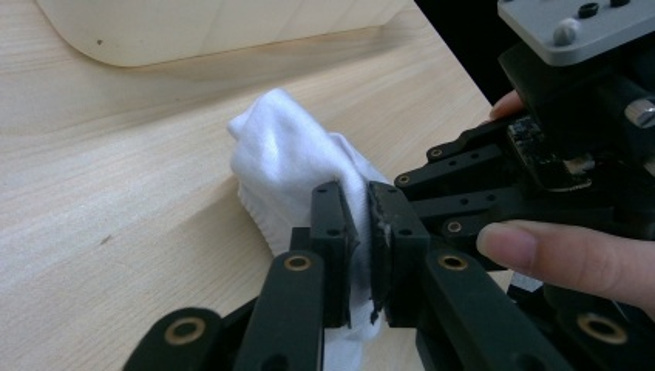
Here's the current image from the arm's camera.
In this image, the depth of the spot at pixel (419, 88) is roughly 32.6 centimeters.
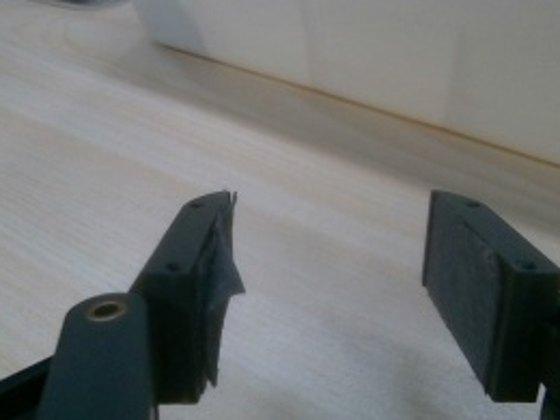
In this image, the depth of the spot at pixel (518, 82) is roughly 14.3 centimeters.
